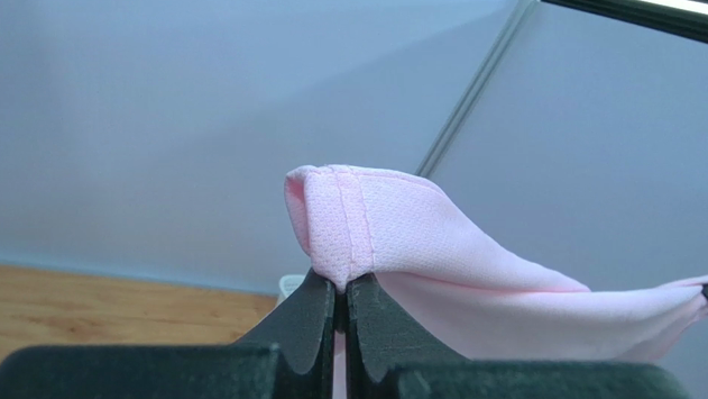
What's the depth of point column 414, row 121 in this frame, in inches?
41.1 in
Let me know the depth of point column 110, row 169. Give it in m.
0.836 m
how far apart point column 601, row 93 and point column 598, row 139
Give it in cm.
8.3 cm
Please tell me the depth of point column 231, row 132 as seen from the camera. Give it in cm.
88.9 cm
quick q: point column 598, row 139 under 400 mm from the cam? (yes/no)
no
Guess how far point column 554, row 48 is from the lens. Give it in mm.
930 mm
